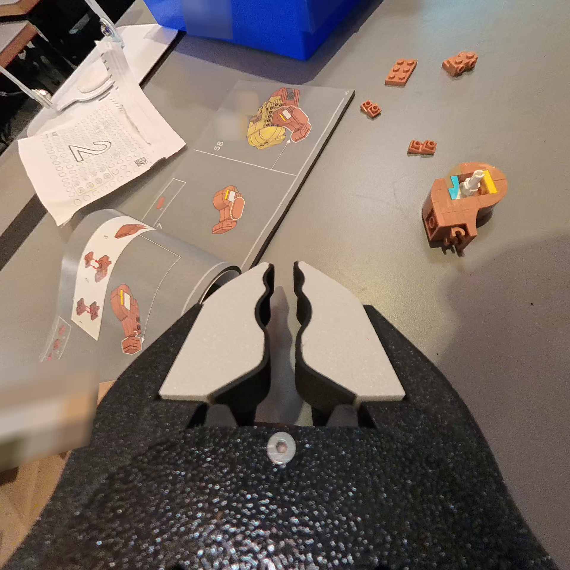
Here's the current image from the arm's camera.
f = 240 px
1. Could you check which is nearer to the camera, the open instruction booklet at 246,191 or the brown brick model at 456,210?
The brown brick model
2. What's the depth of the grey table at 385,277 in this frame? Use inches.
5.8 in
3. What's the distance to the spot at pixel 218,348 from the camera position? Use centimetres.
7.6 cm
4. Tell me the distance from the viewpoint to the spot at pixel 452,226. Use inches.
5.1 in
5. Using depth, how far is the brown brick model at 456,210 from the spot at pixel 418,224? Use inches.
0.9 in
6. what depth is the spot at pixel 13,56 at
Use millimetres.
957 mm
